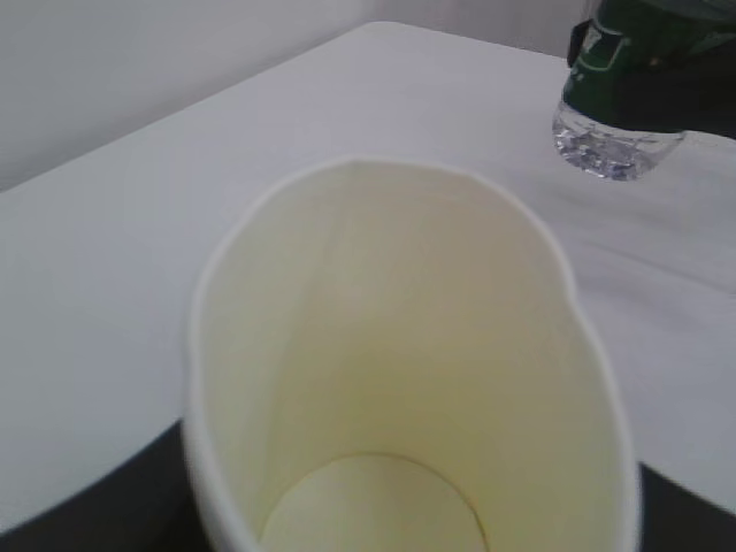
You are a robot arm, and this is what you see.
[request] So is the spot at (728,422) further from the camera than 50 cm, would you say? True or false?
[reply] False
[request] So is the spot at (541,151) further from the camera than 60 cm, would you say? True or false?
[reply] False
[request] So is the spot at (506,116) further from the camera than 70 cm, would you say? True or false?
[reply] False
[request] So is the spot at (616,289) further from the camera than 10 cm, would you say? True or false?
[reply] True
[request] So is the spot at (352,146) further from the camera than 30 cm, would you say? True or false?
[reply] True
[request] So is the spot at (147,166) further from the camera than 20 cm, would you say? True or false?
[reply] True
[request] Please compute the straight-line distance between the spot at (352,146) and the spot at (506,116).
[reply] 14.9 cm
